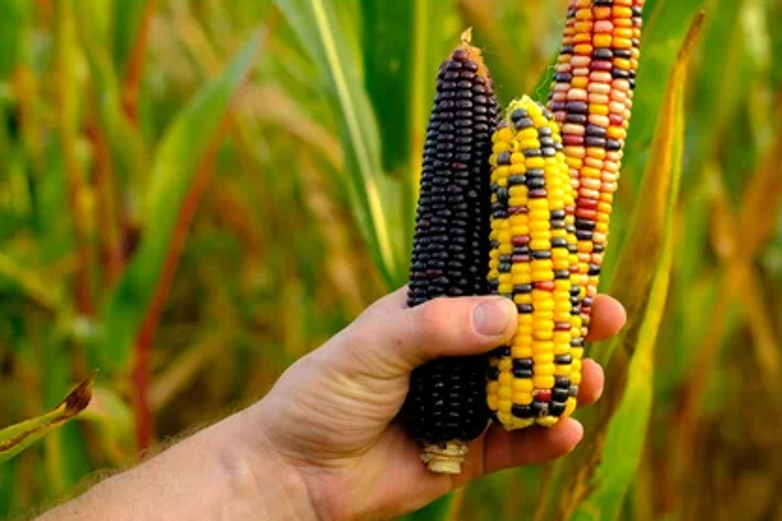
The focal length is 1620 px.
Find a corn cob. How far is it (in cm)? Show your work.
Position in the image: (452, 253)
Endpoints: (441, 471), (467, 32)
Size in the image = sqrt((467 - 441)**2 + (471 - 32)**2) = 440 px
Real size ~ 19.7 cm
Distance = focal length * real size / size in the image = 1620 * 19.7 / 440 = 72.5 cm
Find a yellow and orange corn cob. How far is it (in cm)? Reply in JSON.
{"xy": [597, 87], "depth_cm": 70.9}
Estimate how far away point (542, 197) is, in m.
0.695
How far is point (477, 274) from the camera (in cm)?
73.3
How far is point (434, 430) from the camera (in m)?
0.753
